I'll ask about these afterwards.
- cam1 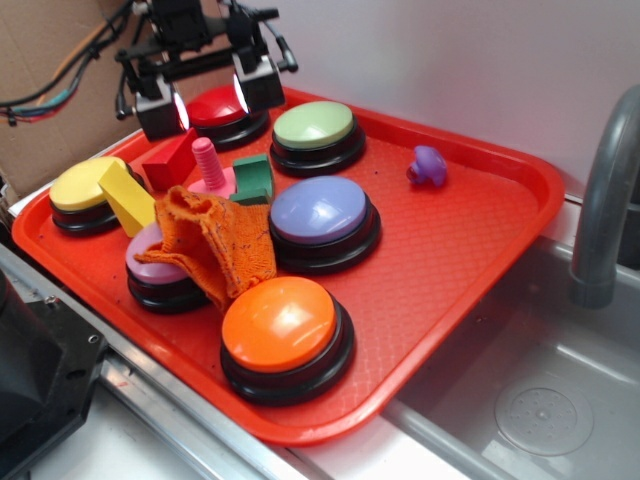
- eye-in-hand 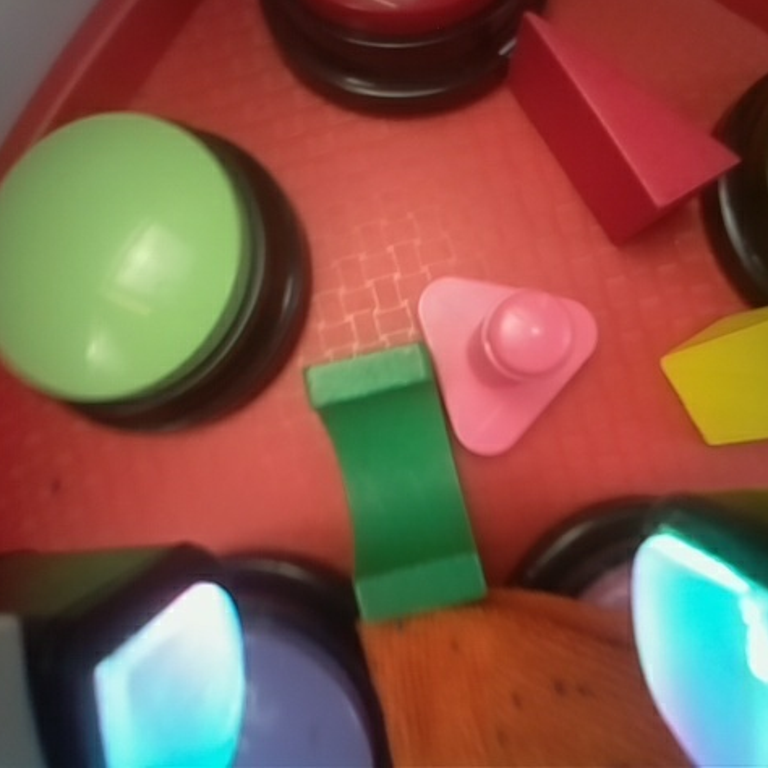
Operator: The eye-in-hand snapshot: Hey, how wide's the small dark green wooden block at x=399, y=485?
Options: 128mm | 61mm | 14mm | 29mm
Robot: 29mm
